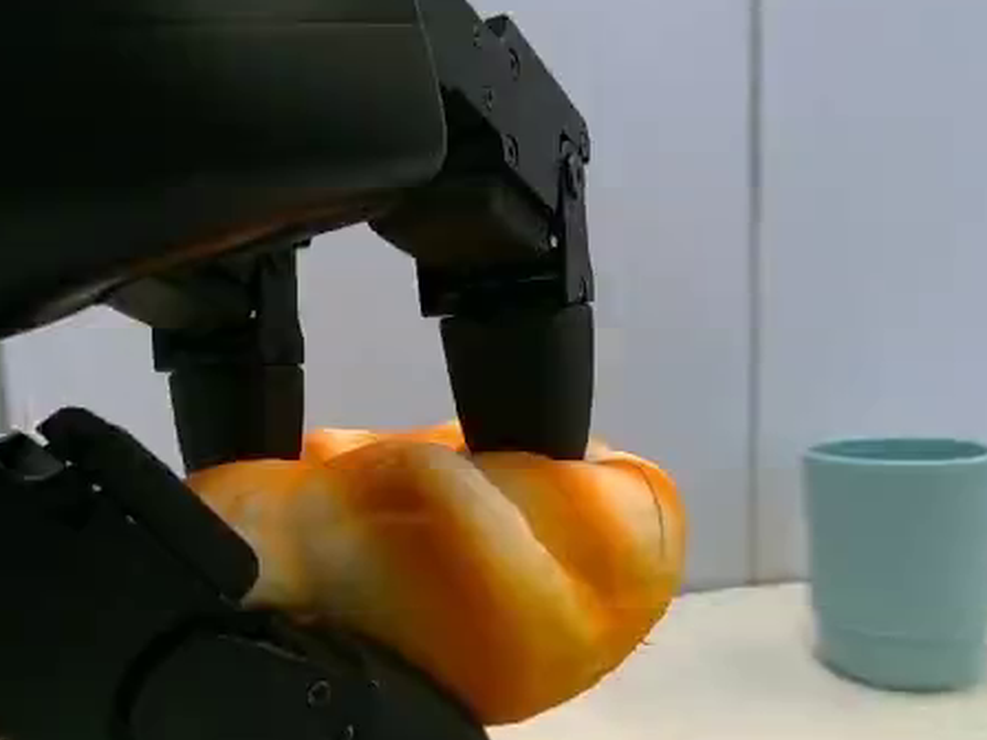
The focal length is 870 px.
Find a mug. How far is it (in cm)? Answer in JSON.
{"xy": [910, 558], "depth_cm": 31.9}
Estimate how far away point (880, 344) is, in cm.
43.5
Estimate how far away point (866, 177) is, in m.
0.41
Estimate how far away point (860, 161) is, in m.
0.41
